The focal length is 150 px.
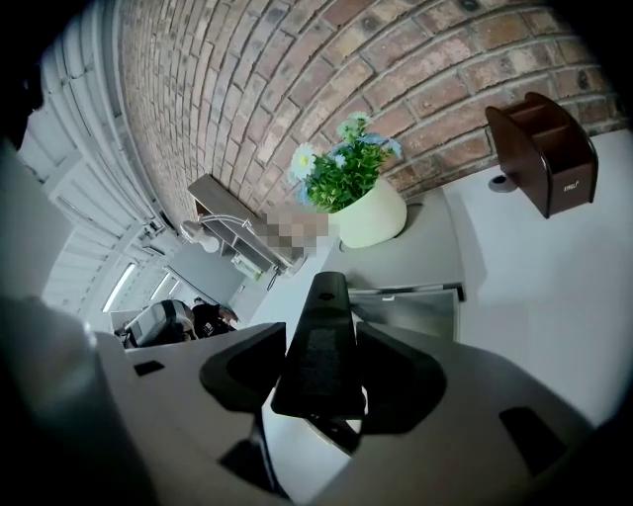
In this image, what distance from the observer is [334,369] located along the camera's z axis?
66mm

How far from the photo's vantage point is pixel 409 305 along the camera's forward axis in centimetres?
16.6

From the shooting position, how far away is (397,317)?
0.573ft

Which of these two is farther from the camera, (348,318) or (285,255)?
(285,255)

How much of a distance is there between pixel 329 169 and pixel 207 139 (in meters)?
0.624

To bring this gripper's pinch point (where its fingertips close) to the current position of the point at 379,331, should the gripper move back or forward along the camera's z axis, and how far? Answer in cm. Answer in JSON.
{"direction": "back", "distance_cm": 3.2}

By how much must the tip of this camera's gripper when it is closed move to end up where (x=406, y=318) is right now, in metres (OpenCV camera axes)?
(0.114, 0.033, 0.058)

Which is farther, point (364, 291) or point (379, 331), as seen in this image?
point (364, 291)

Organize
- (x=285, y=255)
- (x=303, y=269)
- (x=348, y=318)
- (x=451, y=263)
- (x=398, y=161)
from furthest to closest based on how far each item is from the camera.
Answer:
1. (x=285, y=255)
2. (x=303, y=269)
3. (x=398, y=161)
4. (x=451, y=263)
5. (x=348, y=318)

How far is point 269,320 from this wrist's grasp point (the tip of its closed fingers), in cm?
38.7

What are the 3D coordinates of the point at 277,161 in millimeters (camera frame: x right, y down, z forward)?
(-133, -276, 414)

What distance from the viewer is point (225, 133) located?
38.4cm

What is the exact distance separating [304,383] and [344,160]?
8.71 inches

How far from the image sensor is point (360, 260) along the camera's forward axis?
0.239 m

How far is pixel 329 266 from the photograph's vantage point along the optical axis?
0.971 ft

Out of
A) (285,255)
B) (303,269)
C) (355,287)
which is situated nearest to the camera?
(355,287)

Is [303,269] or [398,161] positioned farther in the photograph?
[303,269]

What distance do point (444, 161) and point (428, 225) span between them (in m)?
0.192

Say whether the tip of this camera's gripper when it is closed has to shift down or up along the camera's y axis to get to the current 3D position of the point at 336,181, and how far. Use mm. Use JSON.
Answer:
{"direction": "up", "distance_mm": 146}

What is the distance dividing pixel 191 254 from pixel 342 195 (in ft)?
6.318

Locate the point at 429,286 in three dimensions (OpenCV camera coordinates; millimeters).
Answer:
(111, 36, 131)

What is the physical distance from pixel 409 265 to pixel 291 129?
0.402 metres

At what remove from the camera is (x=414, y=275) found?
150 millimetres

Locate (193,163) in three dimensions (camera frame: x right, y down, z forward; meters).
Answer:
(-0.665, -0.458, 0.579)

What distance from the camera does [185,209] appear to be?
1.208 m

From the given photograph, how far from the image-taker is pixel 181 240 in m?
2.738

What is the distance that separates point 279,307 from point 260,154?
1.607 feet
